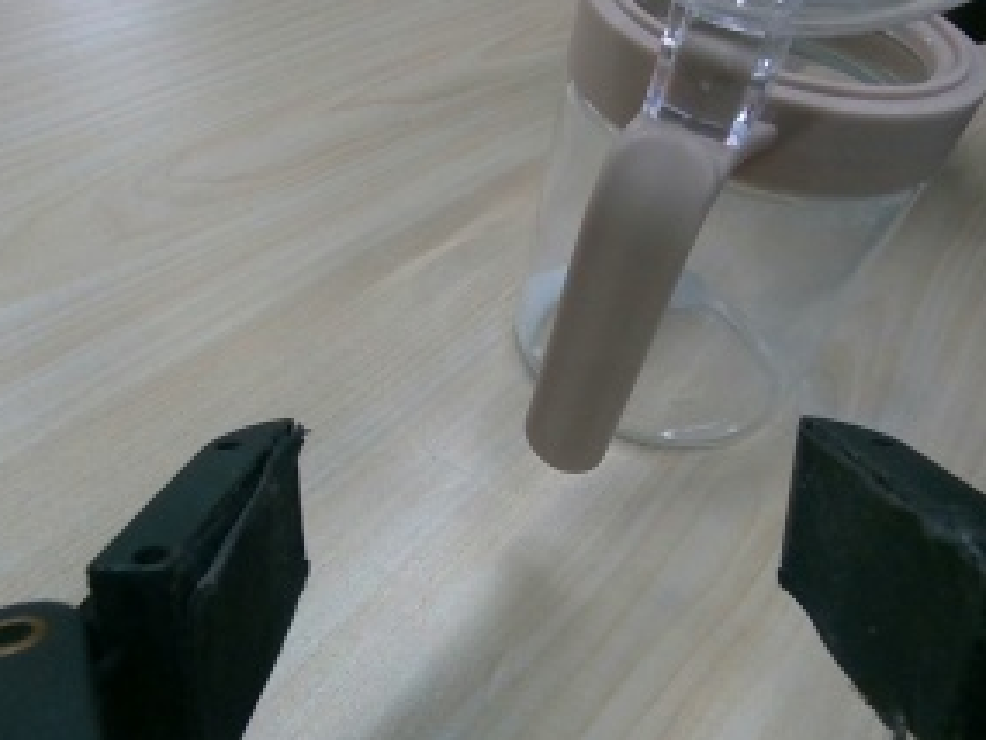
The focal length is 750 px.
The handle remains still. In the picture, must the jug travel down or up to get to it?
Answer: up
Given a maximum jaw aperture of 2.9 centimetres, is the handle too wide to be grasped between the jaws?
Answer: no
